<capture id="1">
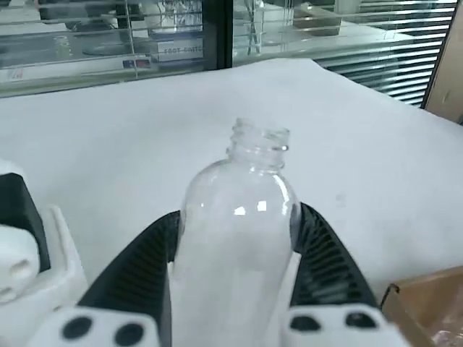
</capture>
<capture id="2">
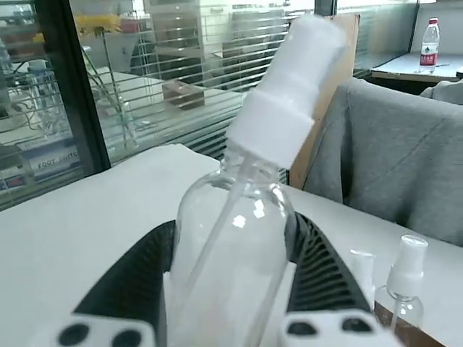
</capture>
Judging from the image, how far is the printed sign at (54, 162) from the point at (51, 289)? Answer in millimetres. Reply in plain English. Just about 370 millimeters.
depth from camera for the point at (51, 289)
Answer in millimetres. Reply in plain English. 400 millimeters, roughly.
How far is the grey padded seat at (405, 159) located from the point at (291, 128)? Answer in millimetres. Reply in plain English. Best guess: 479 millimeters.
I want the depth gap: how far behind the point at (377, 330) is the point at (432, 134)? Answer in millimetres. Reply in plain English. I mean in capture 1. About 377 millimeters further away.
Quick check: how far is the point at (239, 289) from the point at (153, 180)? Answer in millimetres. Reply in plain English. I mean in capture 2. Roughly 527 millimeters in a straight line.
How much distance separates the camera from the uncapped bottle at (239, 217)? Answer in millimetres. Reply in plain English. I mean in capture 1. The depth is 117 millimeters.
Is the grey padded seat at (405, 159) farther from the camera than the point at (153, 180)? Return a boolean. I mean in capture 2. false
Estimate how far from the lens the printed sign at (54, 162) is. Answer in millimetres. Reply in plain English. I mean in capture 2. Somewhere near 691 millimeters.
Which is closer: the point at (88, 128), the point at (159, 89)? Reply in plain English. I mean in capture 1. The point at (88, 128) is closer.
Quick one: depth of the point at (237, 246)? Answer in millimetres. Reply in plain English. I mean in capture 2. The camera is 109 millimeters from the point at (237, 246).
